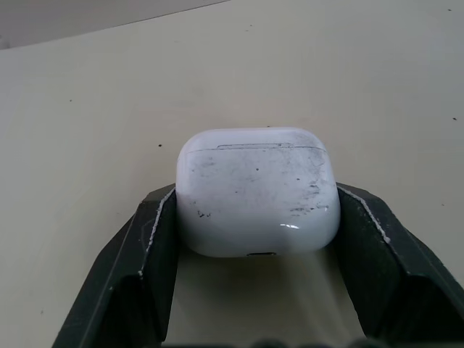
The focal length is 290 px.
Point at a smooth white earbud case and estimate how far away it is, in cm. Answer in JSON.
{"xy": [257, 193], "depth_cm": 8.0}
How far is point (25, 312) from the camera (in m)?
0.077
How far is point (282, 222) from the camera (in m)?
0.076
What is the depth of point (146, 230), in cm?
6.7
